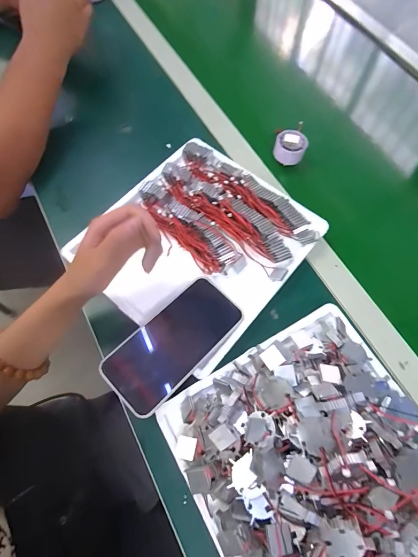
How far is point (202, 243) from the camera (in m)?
0.390
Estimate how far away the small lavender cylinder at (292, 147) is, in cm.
48.2
